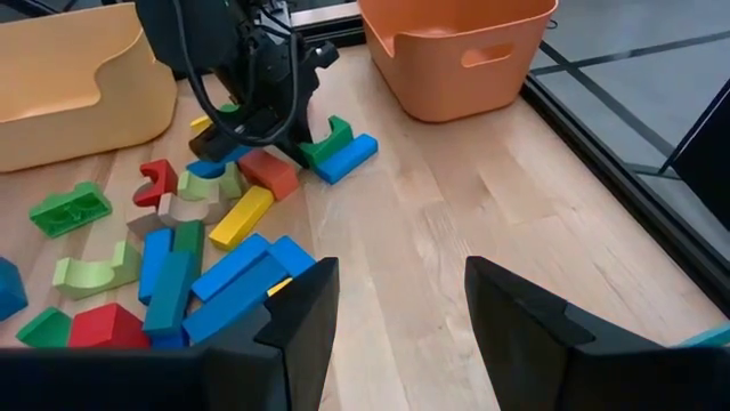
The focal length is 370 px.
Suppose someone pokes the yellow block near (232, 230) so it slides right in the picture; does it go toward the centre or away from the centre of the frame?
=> toward the centre
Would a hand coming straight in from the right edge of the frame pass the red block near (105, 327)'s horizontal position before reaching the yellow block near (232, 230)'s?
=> no
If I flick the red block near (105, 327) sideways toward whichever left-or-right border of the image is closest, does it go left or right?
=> left
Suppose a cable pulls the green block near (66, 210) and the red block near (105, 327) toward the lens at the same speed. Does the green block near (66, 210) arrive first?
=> no
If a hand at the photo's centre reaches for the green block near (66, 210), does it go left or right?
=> left
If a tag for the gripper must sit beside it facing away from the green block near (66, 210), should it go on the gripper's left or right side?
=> right
